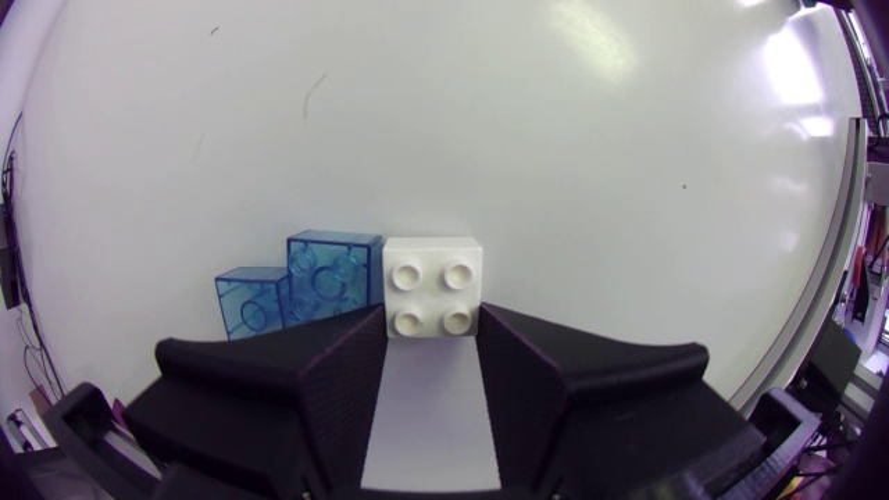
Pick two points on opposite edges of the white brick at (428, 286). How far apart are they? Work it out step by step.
True size: about 3.2 cm
Edge pixels: (384, 286), (481, 286)
Size in pixels = 481 - 384 = 97 px
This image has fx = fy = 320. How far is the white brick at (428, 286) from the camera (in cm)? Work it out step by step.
Depth = focal length * true size / size in pixels = 320 * 3.2 / 97 = 10.6 cm
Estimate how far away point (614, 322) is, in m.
0.119
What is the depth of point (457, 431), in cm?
13.0
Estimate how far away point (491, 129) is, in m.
0.111
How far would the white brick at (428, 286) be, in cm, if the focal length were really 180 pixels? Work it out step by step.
Depth = focal length * true size / size in pixels = 180 * 3.2 / 97 = 5.9 cm
